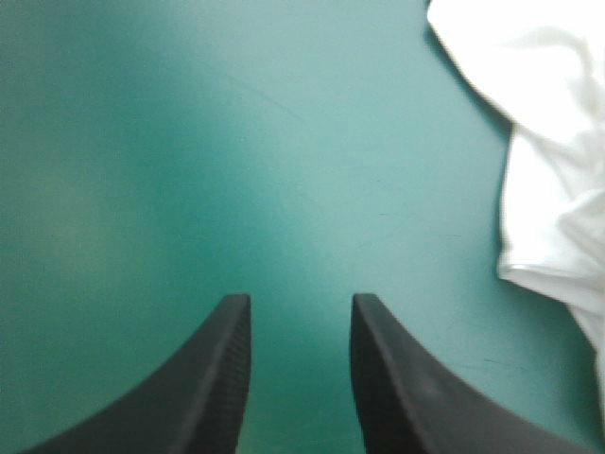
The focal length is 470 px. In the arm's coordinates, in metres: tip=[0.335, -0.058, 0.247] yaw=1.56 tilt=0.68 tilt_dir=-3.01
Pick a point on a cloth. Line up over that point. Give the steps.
Cloth: pixel (530, 54)
Where the gripper would land: (336, 339)
Error right in the image ≈ 0.135 m
Error up in the image ≈ 0.174 m
Image right, in the arm's axes = (cos(yaw), sin(yaw)) = (cos(1.56), sin(1.56)) = (0.011, 1.000)
Image up, in the arm's axes = (-sin(yaw), cos(yaw)) = (-1.000, 0.011)
Move = error right × image right + error up × image up = 0.135 × (0.011, 1.000) + 0.174 × (-1.000, 0.011) = (-0.173, 0.137) m
New position = tip + move = (0.335, -0.058) + (-0.173, 0.137) = (0.162, 0.079) m
Length of the move = √((-0.173)² + 0.137²) = 0.221 m
Already lined up (within 0.02 m)? 0.221 ≥ 0.02, so no
